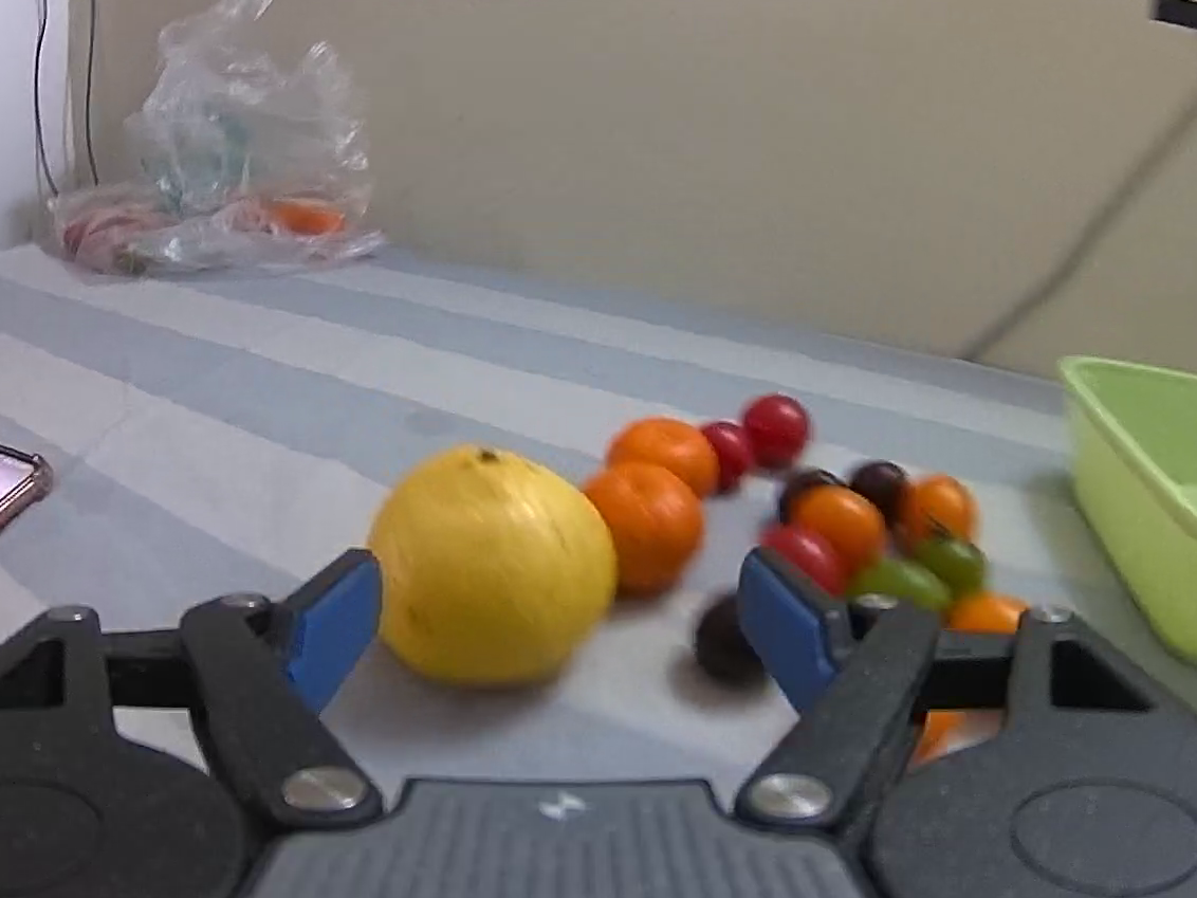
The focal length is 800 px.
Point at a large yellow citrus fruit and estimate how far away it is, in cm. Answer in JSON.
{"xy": [496, 559], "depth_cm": 18.2}
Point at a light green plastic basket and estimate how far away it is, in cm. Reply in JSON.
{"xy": [1195, 463], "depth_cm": 29.4}
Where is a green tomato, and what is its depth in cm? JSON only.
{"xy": [889, 568], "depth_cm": 21.1}
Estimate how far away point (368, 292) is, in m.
0.50
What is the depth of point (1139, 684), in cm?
6.3
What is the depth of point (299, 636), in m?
0.10
